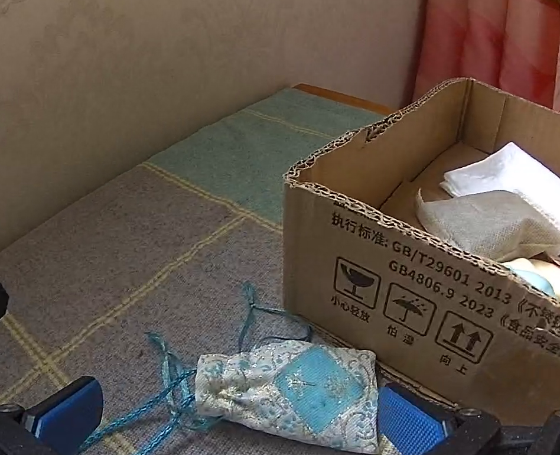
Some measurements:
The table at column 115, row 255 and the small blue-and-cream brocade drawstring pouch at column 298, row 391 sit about 146 millimeters from each other.
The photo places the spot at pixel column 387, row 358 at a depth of 182 millimeters.
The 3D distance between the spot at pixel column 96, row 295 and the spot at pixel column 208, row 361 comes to 97 millimeters.
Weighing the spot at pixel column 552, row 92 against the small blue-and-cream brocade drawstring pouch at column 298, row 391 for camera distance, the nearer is the small blue-and-cream brocade drawstring pouch at column 298, row 391.
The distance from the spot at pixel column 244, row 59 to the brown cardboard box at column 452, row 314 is 339 millimeters.
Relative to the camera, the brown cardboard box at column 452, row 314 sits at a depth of 148 millimeters.
